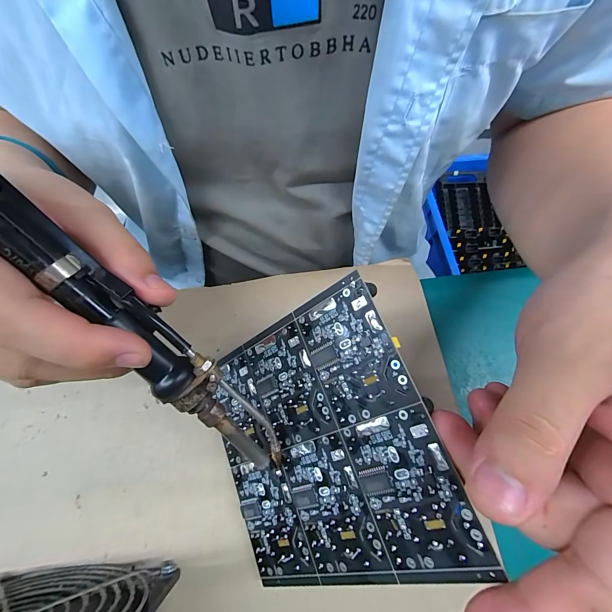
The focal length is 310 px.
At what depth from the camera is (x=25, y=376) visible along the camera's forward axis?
0.414 feet

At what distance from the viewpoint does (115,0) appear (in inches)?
5.87

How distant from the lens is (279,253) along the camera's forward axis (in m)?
0.29

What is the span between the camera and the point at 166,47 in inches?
6.59

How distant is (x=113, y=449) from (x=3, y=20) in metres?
0.25

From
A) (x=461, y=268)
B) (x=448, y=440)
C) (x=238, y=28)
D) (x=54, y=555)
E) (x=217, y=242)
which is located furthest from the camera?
(x=461, y=268)

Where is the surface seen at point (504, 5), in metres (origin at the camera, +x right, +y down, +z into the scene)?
(0.094, -0.143, 0.149)

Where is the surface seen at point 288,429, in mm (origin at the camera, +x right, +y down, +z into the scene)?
(-10, 72, 181)

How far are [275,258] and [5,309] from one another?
0.669ft

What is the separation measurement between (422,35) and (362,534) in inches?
9.68

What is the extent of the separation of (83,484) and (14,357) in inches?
5.57

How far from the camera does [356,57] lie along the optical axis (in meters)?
0.17

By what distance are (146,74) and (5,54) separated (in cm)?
7.3

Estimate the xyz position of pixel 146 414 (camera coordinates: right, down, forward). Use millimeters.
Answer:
(-117, 79, 230)

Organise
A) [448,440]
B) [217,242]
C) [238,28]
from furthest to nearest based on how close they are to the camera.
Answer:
[217,242]
[238,28]
[448,440]

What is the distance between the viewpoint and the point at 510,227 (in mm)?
235

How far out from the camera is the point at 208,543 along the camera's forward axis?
0.660 ft

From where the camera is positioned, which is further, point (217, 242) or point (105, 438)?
point (217, 242)

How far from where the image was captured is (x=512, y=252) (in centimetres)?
75.4

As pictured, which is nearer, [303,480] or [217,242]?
[303,480]

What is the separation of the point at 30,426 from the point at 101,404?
49 millimetres

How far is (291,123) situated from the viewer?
201 millimetres

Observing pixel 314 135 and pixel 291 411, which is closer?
pixel 291 411
